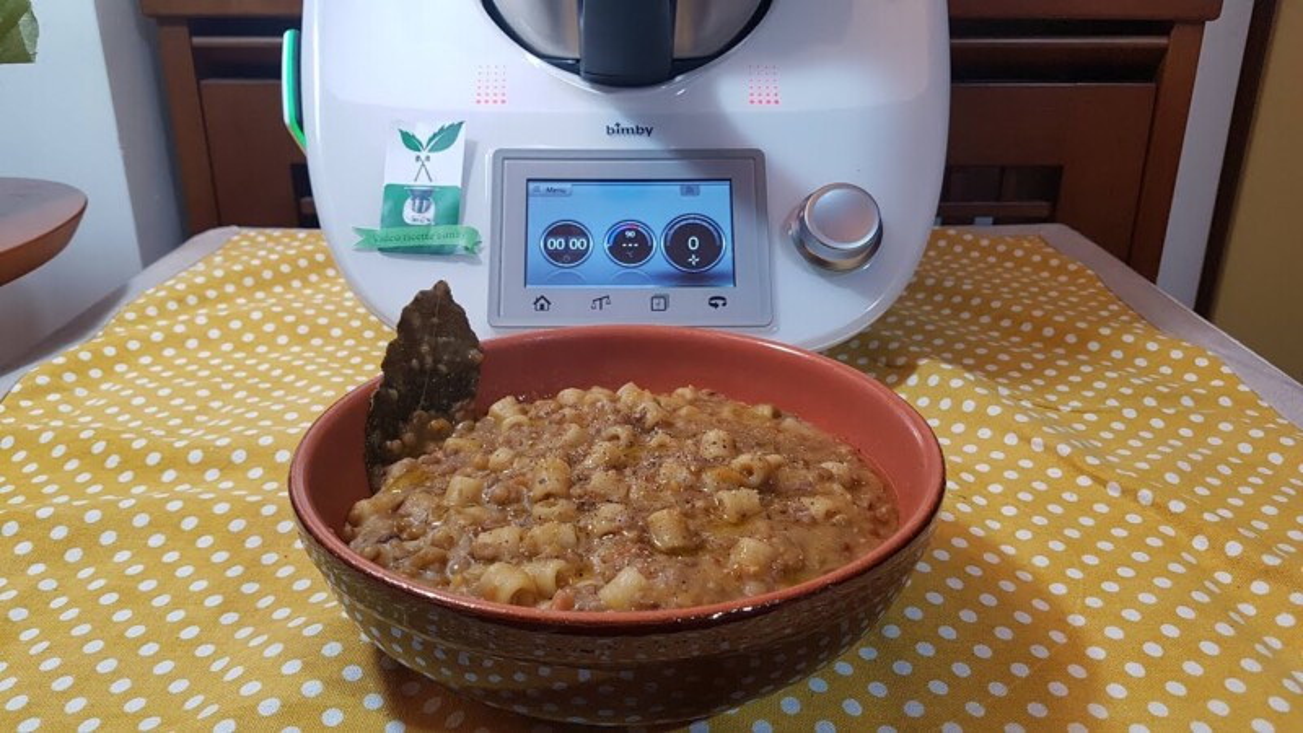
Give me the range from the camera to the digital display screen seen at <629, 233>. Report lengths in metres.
Its depth is about 0.731m.
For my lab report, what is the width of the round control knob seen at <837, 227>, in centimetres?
About 4.3cm.
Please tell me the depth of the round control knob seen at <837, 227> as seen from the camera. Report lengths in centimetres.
Its depth is about 72.6cm.
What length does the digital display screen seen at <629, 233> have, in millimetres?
It comes to about 96mm.
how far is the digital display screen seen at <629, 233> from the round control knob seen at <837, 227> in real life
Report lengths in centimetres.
roughly 9.6cm
